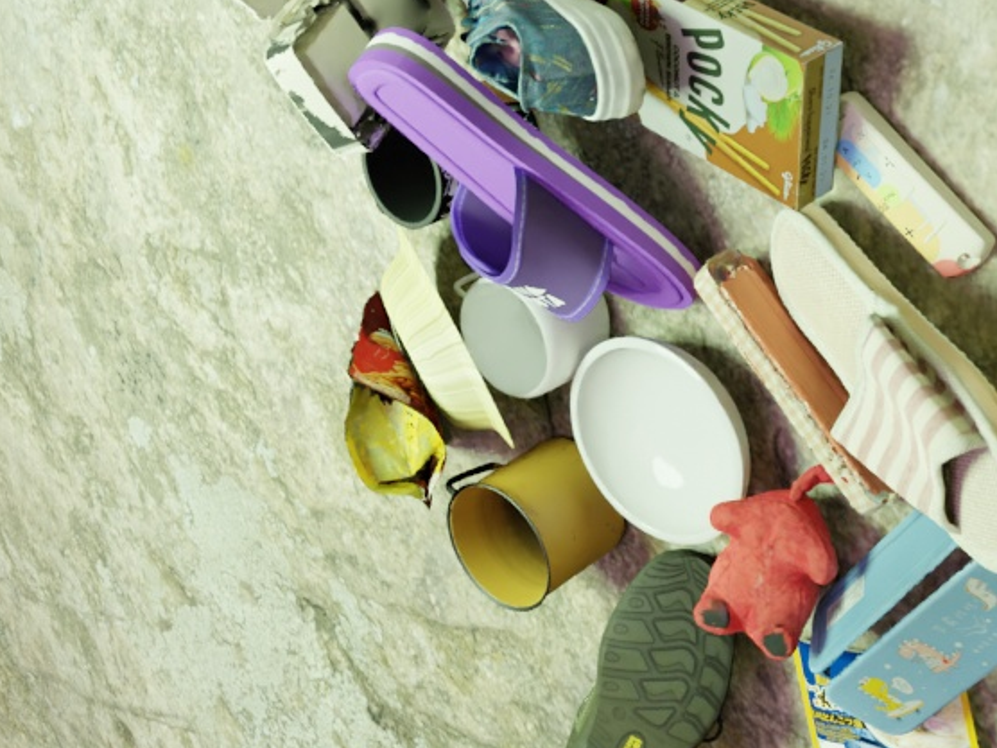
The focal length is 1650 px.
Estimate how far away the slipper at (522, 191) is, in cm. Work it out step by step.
Edge pixels: (365, 46), (689, 306)
Real size across the view: about 26.5 cm
Size in the image = sqrt((689 - 365)^2 + (306 - 46)^2) = 415 px
Distance from the camera = focal length * real size / size in the image = 1650 * 26.5 / 415 = 105.4 cm
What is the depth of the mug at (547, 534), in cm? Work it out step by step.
Edge pixels: (461, 565), (593, 480)
Real size across the view: about 11.6 cm
Size in the image = sqrt((593 - 461)^2 + (565 - 480)^2) = 157 px
Distance from the camera = focal length * real size / size in the image = 1650 * 11.6 / 157 = 121.9 cm
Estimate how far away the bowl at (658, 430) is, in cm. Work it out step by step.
Edge pixels: (658, 341), (658, 540)
Real size across the view: about 13.5 cm
Size in the image = 540 - 341 = 199 px
Distance from the camera = focal length * real size / size in the image = 1650 * 13.5 / 199 = 111.9 cm
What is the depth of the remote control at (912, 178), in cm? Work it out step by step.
Edge pixels: (840, 99), (989, 257)
Real size across the view: about 12.4 cm
Size in the image = sqrt((989 - 840)^2 + (257 - 99)^2) = 217 px
Distance from the camera = focal length * real size / size in the image = 1650 * 12.4 / 217 = 94.3 cm
